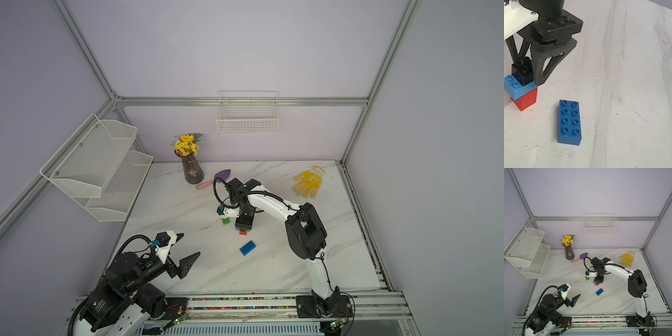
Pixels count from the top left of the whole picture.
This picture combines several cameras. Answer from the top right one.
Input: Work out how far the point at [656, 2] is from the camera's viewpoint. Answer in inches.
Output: It's roughly 32 in from the lens.
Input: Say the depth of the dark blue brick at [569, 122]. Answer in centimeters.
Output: It's 37 cm away.
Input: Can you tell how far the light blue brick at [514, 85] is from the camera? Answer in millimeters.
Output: Its depth is about 331 mm.
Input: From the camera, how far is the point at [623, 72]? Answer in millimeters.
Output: Estimated at 511 mm.
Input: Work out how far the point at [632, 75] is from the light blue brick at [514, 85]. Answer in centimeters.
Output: Approximately 27 cm.
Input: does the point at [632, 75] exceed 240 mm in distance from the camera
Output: Yes
